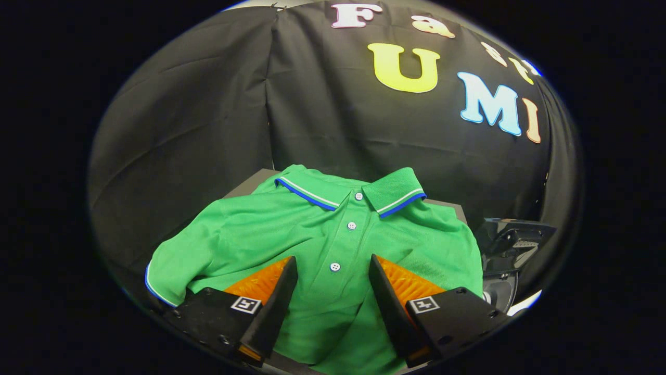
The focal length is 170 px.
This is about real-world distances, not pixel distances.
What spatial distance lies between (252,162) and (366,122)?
53.8cm

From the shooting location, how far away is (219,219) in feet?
0.538

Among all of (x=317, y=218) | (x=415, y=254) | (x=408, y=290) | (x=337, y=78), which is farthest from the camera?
(x=337, y=78)

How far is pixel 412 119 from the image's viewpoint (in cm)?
60.0

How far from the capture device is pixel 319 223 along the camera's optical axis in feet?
0.593

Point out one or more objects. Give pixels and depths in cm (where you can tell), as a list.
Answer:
- raised lid [512, 237]
- dark table [244, 188]: 25.4 cm
- green polo shirt [244, 237]: 15.0 cm

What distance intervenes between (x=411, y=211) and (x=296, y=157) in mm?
704

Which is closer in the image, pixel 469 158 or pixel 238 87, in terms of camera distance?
pixel 238 87

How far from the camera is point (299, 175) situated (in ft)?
0.767

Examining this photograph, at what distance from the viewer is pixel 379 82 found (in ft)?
1.811

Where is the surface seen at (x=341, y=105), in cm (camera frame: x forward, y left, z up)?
(64.4, -1.7, 44.3)

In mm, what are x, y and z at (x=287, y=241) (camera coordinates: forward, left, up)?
(155, 48, -52)

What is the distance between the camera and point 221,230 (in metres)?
0.151

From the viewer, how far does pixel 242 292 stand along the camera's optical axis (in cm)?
7.3

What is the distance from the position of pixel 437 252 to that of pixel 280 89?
82.7cm

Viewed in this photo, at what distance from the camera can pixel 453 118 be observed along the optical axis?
533 mm

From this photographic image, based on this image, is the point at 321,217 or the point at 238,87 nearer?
the point at 321,217

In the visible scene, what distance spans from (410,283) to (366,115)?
28.45 inches
